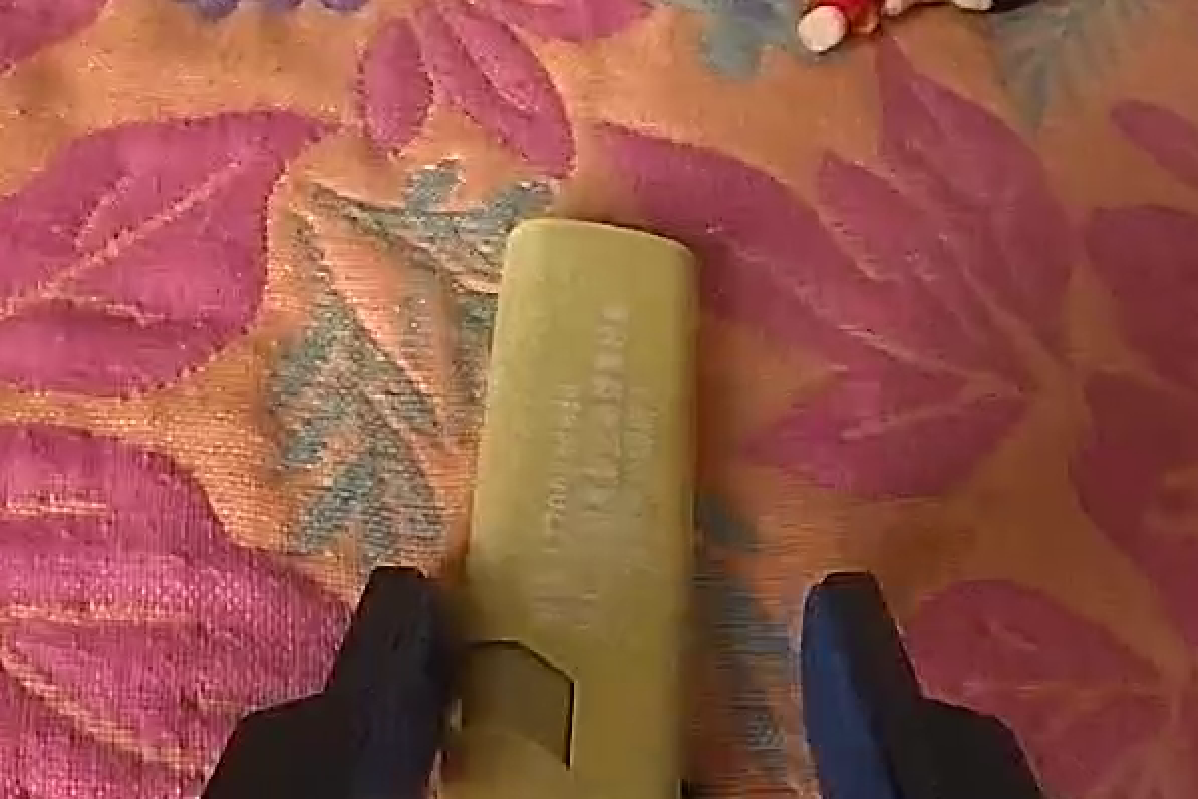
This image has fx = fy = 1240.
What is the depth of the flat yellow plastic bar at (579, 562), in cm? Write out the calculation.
True size ≈ 2.4 cm
Edges: (460, 554), (692, 570)
Apparent size = √((692 - 460)² + (570 - 554)²) = 233 px
Distance = focal length · true size / apparent size = 1240 · 2.4 / 233 = 12.8 cm
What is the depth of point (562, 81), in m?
0.179
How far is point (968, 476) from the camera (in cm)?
15.3
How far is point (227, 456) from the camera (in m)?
0.131
